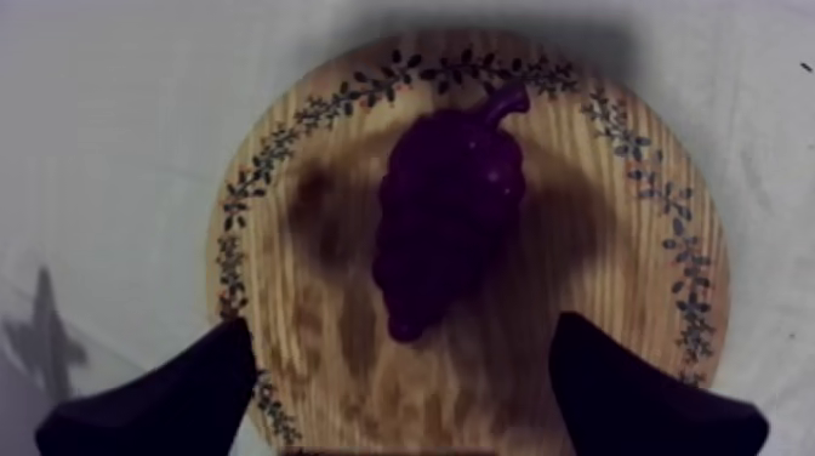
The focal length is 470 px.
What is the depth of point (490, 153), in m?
0.193
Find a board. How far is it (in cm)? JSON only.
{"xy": [608, 243], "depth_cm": 22.1}
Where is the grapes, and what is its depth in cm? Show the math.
Pixel: (449, 223)
Edges: (380, 206), (518, 219)
Size in pixels = √((518 − 380)² + (219 − 206)²) = 139 px
Actual size ≈ 6.3 cm
Distance = focal length × actual size / size in pixels = 470 × 6.3 / 139 = 21.3 cm
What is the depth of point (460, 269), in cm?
20.6
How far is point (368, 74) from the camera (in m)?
0.237
